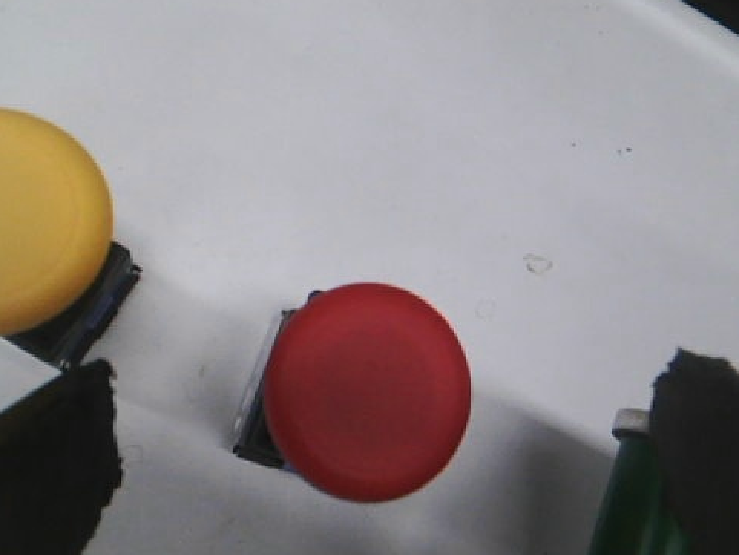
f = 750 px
Please estimate how far pixel (710, 172) lies from pixel (304, 535). [inches] A rough figure will do. Number only.
Answer:
7
How far off is pixel (663, 546) from whoever took this picture, in inches? A rough figure will do. Number only.
Answer:
6
Report the depth value at pixel (522, 506). [inches] A rough figure will do. Number only.
Answer:
9
which of pixel (690, 387) and pixel (304, 535) does the camera see from farther away
Answer:
pixel (304, 535)
